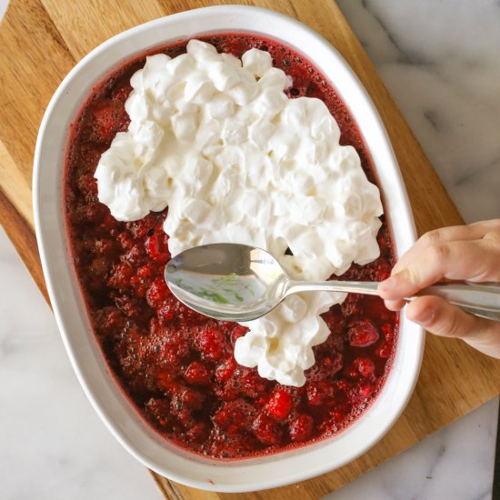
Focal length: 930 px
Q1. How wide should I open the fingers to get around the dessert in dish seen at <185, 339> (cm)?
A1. around 17.9 centimetres

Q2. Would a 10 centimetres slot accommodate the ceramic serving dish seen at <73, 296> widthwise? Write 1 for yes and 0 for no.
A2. 0

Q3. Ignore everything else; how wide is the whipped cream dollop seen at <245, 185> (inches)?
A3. around 4.5 inches

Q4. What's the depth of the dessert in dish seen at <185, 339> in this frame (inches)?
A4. around 21.7 inches

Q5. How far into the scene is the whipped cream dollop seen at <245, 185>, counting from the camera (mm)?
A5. around 528 millimetres

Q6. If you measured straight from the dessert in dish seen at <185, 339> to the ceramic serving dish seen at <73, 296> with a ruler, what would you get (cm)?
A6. around 7.2 centimetres

